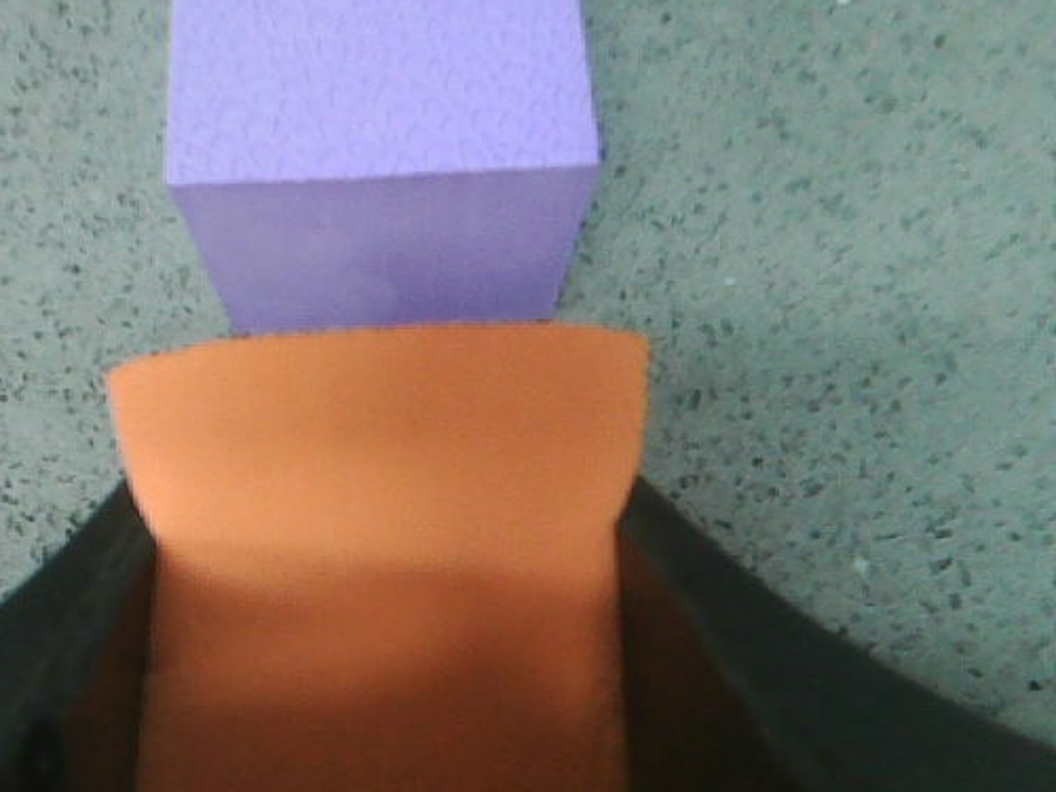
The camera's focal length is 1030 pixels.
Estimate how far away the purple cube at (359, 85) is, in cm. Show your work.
Physical span ≈ 5.9 cm
Edges: (168, 95), (588, 74)
Span in pixels = √((588 − 168)² + (95 − 74)²) = 421 px
Distance from the camera = focal length × physical span ÷ span in pixels = 1030 × 5.9 ÷ 421 = 14.4 cm
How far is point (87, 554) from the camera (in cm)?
9.7
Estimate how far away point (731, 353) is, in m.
0.192
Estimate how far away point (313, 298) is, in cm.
18.1
